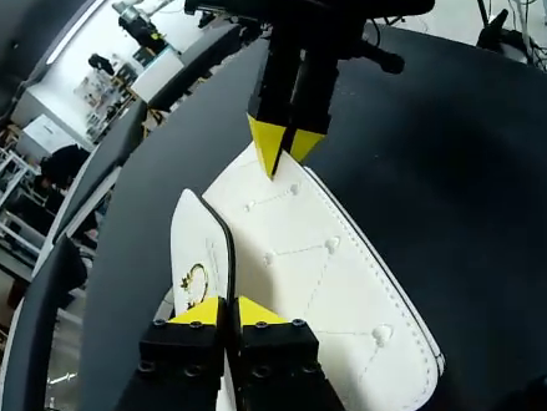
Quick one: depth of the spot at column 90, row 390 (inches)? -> 9.0 inches.
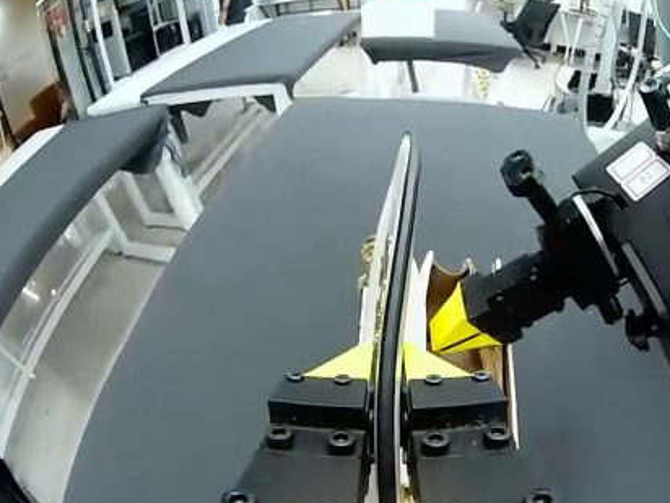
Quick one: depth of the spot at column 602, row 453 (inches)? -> 8.0 inches.
